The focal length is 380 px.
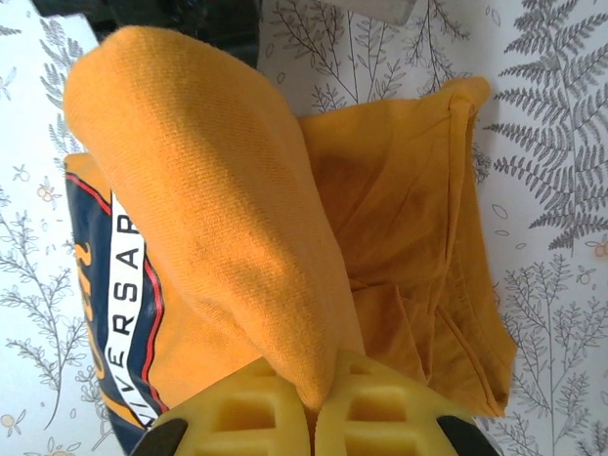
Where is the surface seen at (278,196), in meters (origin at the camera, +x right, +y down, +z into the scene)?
(-0.005, -0.006, 0.075)

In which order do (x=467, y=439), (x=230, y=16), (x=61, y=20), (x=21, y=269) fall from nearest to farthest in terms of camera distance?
1. (x=467, y=439)
2. (x=230, y=16)
3. (x=61, y=20)
4. (x=21, y=269)

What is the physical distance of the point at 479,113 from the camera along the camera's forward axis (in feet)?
0.717

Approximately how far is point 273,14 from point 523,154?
0.165 metres

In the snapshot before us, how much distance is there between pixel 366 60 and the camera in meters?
0.211

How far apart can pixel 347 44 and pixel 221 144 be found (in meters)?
0.173

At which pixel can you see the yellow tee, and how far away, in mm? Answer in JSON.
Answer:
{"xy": [215, 209], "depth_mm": 63}

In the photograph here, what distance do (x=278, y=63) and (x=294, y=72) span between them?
0.034 ft

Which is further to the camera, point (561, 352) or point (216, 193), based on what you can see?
point (561, 352)

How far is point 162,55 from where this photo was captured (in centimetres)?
6.2

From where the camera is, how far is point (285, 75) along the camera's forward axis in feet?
0.694

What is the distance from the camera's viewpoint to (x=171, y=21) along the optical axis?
4.72 inches

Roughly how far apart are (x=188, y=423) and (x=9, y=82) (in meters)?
0.232

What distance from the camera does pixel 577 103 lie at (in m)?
0.219

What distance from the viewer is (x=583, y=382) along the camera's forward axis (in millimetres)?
252

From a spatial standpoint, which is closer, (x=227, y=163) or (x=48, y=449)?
(x=227, y=163)

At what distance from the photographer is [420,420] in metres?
0.062

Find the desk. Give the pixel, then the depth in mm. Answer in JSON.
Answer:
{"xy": [557, 141], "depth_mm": 223}

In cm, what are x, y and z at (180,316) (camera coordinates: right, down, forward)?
(-4.9, 3.5, 15.0)
